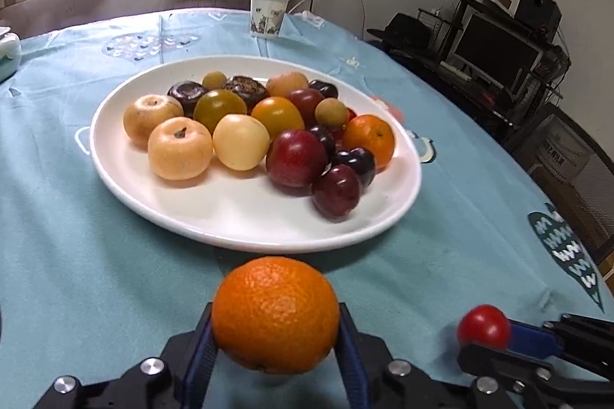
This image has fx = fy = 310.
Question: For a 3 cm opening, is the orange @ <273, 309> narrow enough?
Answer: Nope.

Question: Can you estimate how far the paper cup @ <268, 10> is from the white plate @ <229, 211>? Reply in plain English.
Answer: The distance is about 44.3 cm.

